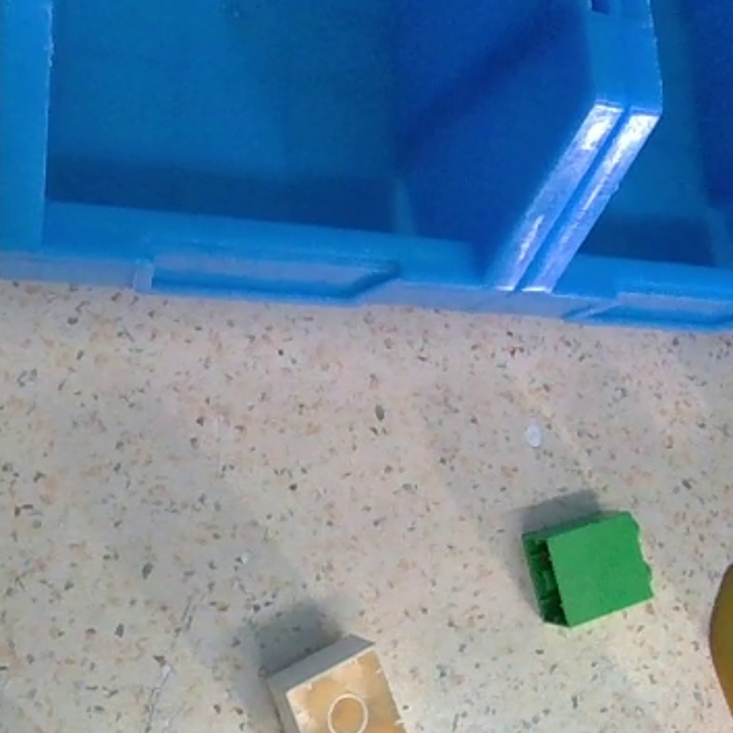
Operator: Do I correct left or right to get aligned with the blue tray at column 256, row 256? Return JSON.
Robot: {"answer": "left"}
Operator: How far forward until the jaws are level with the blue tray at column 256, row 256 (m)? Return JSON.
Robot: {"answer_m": 0.140}
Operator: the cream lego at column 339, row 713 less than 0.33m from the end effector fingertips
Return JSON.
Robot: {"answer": true}
